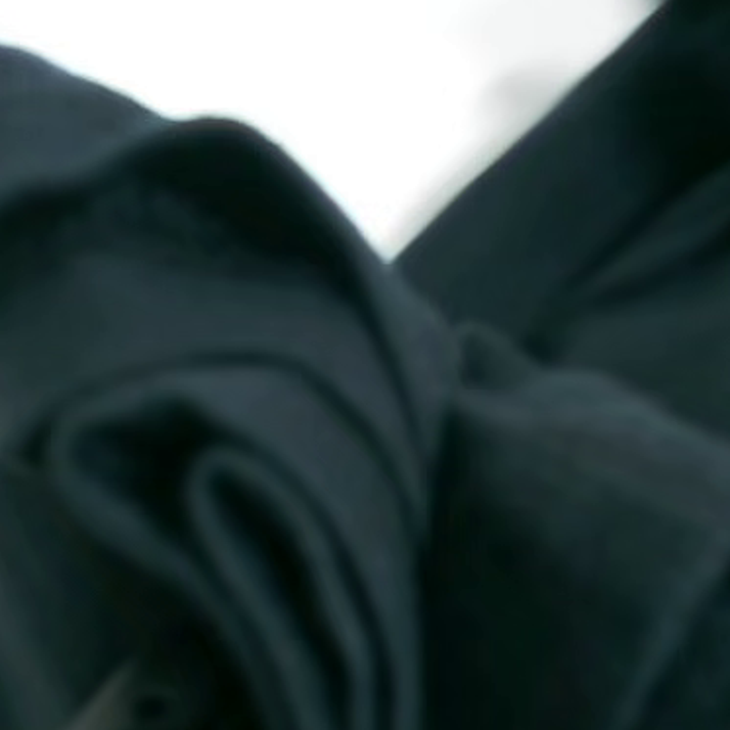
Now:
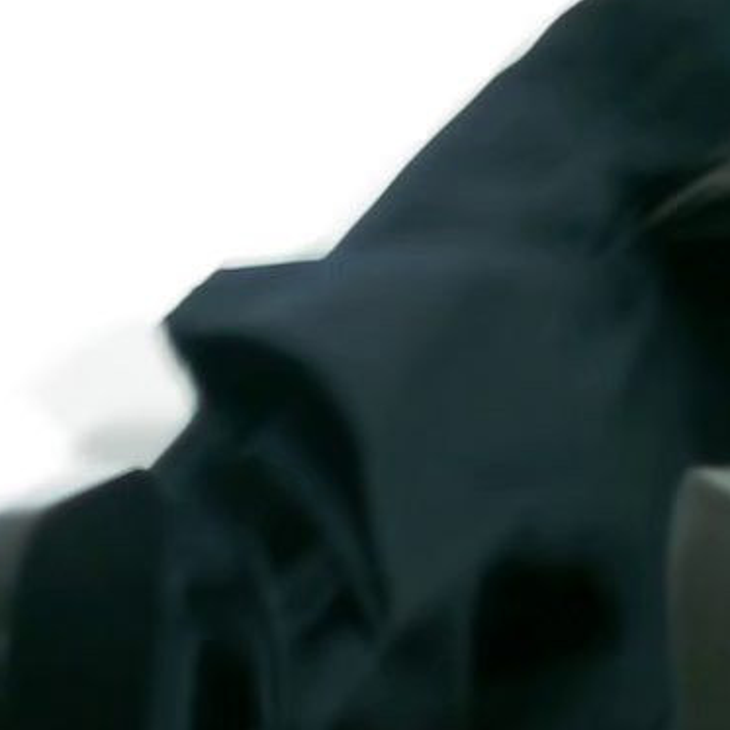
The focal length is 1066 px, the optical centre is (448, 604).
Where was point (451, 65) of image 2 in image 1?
out of view
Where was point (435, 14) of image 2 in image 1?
out of view
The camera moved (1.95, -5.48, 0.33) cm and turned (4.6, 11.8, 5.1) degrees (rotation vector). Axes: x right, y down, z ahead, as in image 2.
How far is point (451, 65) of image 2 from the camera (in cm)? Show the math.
Same point in image 1: out of view, so can't triangulate
Estimated depth ~ 29.2 cm
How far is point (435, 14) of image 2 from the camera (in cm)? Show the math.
Same point in image 1: out of view, so can't triangulate
Estimated depth ~ 29.4 cm
